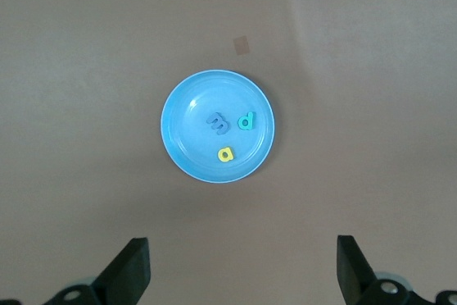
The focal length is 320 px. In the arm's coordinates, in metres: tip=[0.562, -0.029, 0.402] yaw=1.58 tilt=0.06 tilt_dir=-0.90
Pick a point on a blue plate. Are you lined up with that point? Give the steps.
Blue plate: at (217, 122)
Going straight down, the gripper lands at: (269, 130)
Offset right in the image ≈ -0.092 m
Offset up in the image ≈ 0.014 m
Image right, in the arm's axes = (cos(yaw), sin(yaw)) = (cos(1.58), sin(1.58)) = (-0.009, 1.000)
Image up, in the arm's axes = (-sin(yaw), cos(yaw)) = (-1.000, -0.009)
Move = offset right × image right + offset up × image up = -0.092 × (-0.009, 1.000) + 0.014 × (-1.000, -0.009) = (-0.013, -0.092) m
New position = tip + move = (0.562, -0.029) + (-0.013, -0.092) = (0.549, -0.121) m
Distance to move = √((-0.013)² + (-0.092)²) = 0.093 m
Lined up (within 0.02 m)? 0.093 ≥ 0.02, so no
